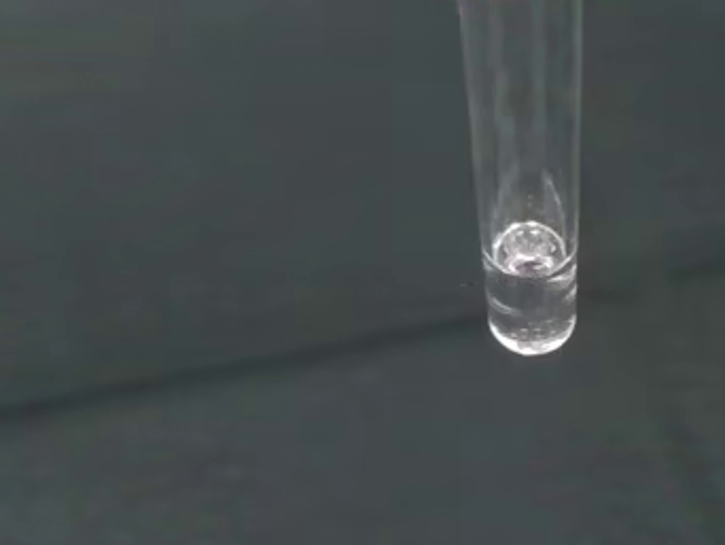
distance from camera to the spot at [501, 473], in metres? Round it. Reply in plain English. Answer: The spot at [501, 473] sits 0.45 m from the camera.
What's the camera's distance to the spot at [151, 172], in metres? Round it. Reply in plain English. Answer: The distance from the camera to the spot at [151, 172] is 0.58 m.
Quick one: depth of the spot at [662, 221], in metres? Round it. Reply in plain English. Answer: The distance between the lens and the spot at [662, 221] is 0.53 m.
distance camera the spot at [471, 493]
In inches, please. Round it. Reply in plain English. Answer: From the viewpoint of this photo, the spot at [471, 493] is 17 in away.
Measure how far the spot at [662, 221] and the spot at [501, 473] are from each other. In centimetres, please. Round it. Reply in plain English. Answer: Going straight from the spot at [662, 221] to the spot at [501, 473] covers 14 cm.
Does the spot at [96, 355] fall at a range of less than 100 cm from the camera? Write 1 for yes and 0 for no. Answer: 1
